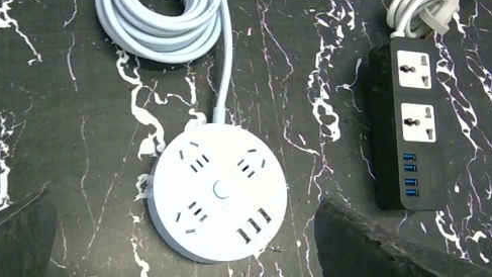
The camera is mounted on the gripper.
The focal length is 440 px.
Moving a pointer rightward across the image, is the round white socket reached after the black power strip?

no

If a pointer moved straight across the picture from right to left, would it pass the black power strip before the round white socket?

yes

